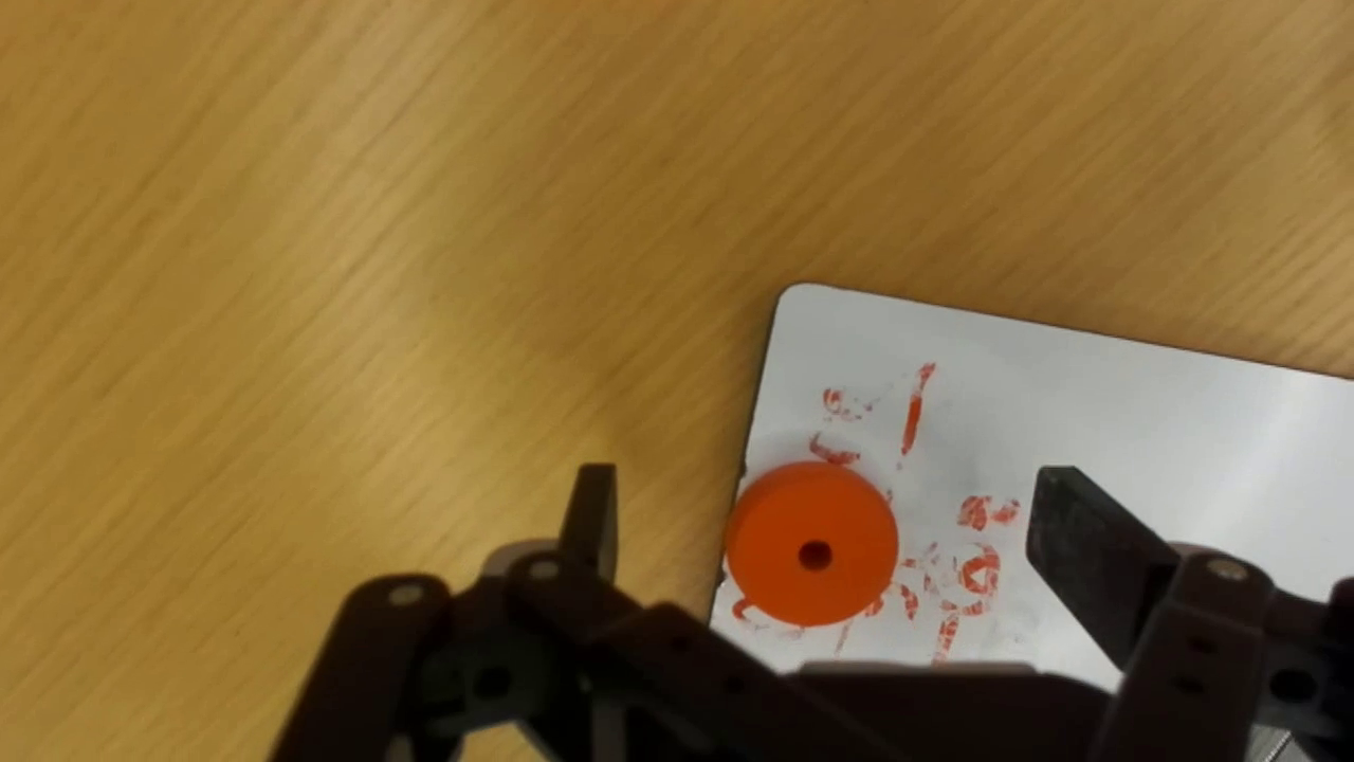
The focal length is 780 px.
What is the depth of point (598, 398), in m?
0.177
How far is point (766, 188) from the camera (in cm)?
16.5
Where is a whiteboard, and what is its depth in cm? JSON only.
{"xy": [1210, 437], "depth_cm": 17.3}
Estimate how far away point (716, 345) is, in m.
0.173
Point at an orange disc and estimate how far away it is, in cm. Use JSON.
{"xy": [810, 525], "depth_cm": 16.8}
